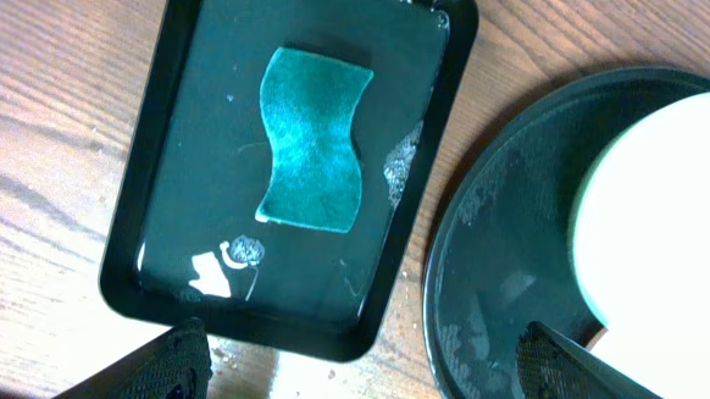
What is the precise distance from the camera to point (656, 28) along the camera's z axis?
12.56 inches

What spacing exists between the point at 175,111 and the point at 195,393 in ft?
0.76

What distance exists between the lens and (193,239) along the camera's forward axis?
0.29 metres

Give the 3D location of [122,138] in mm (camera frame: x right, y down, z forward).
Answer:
(-161, -42, 277)

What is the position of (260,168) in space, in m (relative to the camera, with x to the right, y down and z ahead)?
(-0.068, -0.022, 0.289)

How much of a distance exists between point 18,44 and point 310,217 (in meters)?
0.22

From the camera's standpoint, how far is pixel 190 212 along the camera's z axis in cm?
28.7

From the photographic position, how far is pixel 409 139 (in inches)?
11.81

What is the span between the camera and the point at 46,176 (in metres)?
0.27

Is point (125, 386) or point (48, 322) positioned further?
point (48, 322)

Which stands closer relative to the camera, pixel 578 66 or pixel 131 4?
pixel 131 4

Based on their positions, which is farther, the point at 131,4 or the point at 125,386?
the point at 131,4

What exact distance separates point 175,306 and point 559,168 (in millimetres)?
316

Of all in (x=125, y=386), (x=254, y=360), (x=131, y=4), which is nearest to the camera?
(x=125, y=386)

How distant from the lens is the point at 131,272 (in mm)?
283

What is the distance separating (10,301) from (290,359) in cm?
20.3

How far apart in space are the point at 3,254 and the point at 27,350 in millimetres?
73

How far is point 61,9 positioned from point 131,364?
0.945 feet

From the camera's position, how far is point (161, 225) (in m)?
0.28

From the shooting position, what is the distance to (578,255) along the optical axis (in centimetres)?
29.1

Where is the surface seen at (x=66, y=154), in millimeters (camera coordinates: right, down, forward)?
(-197, -31, 273)

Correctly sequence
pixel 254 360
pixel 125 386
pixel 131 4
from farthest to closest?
pixel 254 360, pixel 131 4, pixel 125 386

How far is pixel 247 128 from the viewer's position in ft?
0.93
